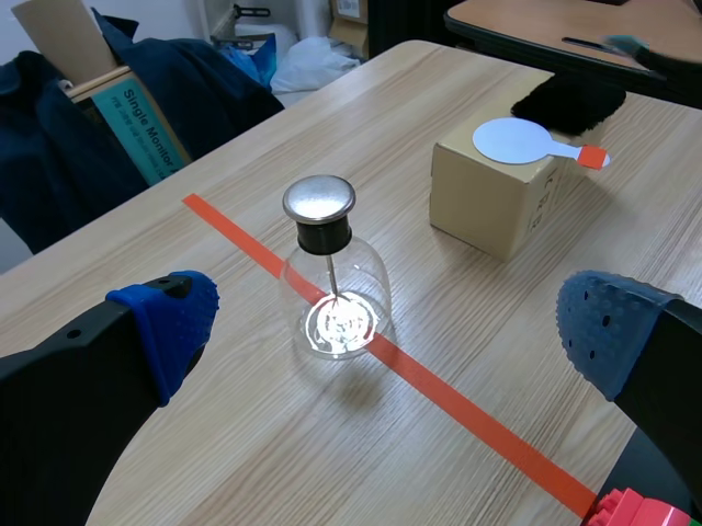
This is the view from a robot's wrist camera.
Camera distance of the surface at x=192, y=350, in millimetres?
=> 103
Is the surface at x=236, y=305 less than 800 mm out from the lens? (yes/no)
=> Yes.
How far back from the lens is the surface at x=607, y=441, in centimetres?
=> 31.5
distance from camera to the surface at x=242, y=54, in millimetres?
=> 1860
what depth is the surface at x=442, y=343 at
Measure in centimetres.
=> 38.1
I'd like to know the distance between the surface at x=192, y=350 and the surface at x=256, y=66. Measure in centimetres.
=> 220.6
